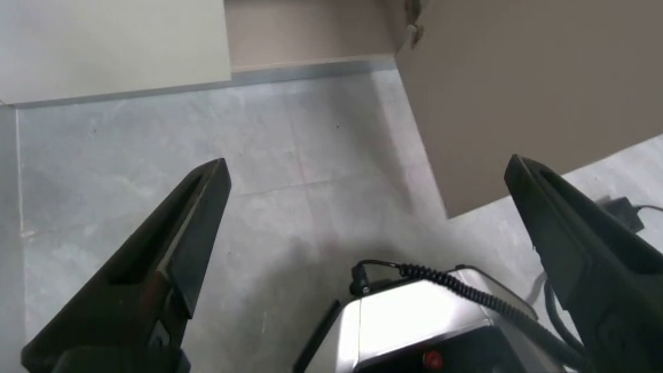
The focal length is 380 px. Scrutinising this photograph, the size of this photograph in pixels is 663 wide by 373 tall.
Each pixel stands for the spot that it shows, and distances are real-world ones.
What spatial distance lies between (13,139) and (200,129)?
1.092ft

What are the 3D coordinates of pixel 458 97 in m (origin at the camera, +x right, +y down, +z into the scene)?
(0.235, -0.165, 0.689)

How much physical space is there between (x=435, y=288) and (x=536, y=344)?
185mm

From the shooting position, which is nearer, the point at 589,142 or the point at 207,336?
the point at 589,142

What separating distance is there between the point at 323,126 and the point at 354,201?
19.3 cm

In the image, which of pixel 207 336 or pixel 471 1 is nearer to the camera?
pixel 471 1

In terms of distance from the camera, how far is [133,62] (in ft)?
2.096

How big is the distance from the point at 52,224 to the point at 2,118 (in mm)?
210

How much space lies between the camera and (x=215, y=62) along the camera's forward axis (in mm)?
700

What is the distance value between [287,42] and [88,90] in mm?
378

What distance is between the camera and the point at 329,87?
3.002 ft

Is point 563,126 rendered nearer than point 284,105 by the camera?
Yes

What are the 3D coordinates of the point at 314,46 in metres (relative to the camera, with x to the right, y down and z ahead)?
(-0.037, -0.294, 0.787)

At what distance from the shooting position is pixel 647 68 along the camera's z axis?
1.324 feet

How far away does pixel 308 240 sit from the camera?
79.8 centimetres

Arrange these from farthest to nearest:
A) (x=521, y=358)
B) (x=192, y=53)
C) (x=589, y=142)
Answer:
(x=192, y=53), (x=521, y=358), (x=589, y=142)

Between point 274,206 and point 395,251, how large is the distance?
28.3 cm

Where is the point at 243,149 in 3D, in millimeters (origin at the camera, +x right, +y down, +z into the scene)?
(-194, -82, 829)

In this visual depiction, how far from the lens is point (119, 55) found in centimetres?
61.2

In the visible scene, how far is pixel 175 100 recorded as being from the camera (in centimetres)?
82.7

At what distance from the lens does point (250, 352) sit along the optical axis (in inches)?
28.24

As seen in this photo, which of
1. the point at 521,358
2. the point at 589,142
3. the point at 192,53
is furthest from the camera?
the point at 192,53

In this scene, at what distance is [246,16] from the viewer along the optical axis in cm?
77.4
